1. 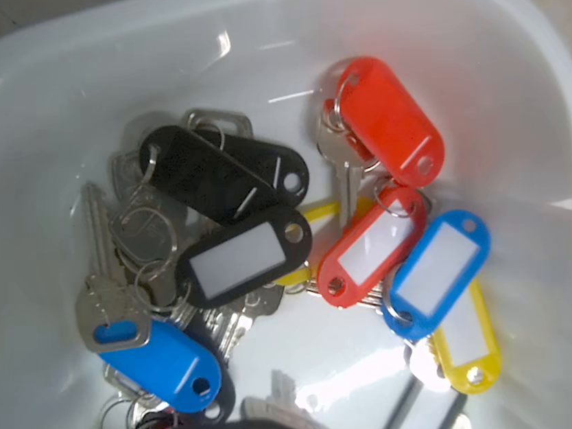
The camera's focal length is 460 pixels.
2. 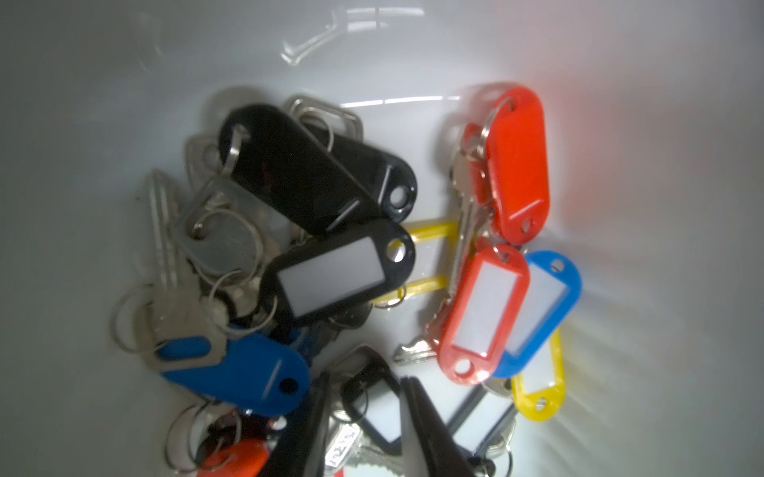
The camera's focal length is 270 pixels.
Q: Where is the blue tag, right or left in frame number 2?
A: Right
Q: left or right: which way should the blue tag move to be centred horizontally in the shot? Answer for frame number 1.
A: Right
